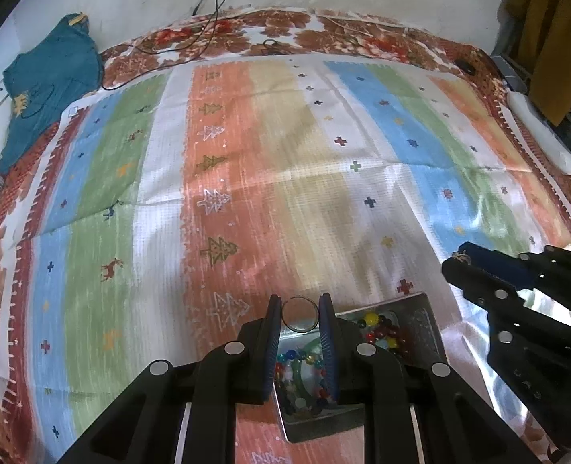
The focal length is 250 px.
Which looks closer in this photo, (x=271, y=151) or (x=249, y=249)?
(x=249, y=249)

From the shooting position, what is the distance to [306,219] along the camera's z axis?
0.930ft

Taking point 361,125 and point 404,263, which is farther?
point 361,125

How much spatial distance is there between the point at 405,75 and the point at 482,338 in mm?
660

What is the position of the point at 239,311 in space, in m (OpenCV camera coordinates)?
(-0.045, 0.077, 0.228)

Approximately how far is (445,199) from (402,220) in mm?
98

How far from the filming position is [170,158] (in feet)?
1.05

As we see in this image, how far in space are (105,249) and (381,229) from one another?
1.121 feet

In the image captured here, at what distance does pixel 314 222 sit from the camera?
0.28 meters

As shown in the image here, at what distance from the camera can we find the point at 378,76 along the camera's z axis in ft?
1.62

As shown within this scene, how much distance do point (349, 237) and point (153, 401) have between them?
254 mm

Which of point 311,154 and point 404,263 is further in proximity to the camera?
point 311,154

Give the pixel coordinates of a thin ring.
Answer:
(300, 314)

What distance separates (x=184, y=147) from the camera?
0.33m

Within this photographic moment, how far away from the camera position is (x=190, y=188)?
297mm

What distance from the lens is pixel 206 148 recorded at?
333mm

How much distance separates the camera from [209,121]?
362 mm

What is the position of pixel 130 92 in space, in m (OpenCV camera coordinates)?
(-0.367, -0.329, 0.425)
